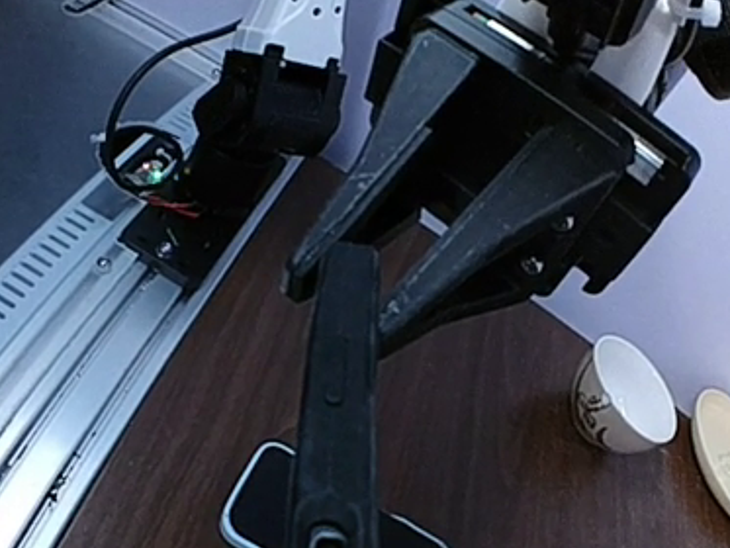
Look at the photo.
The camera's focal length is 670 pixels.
(1) What's the camera's distance to pixel (680, 243)?
1) 0.685 m
2) 0.434 m
Solution: 1
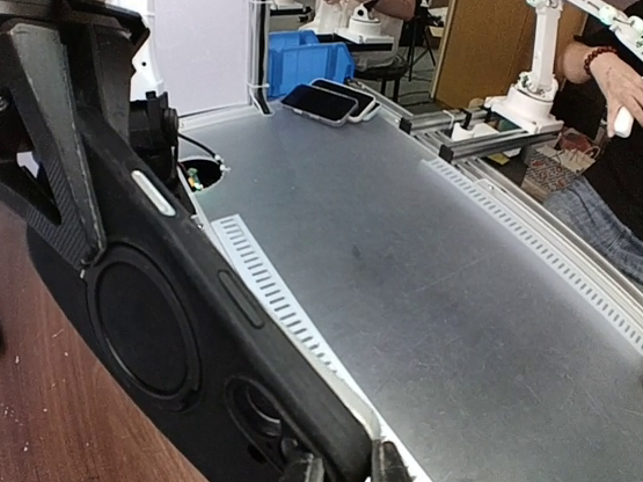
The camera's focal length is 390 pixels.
(2) What's the camera's distance to pixel (413, 329)?
1) 0.233 m
2) 0.389 m
Solution: 2
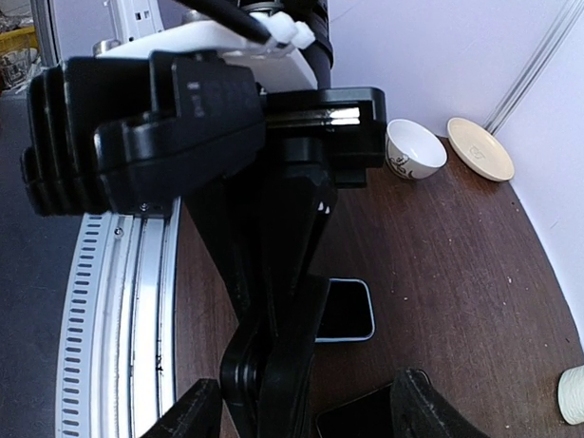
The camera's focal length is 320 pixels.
(3) What's the camera's distance to pixel (446, 80)?
1) 0.185 m
2) 0.336 m
3) 1.110 m
4) 0.611 m
Solution: 4
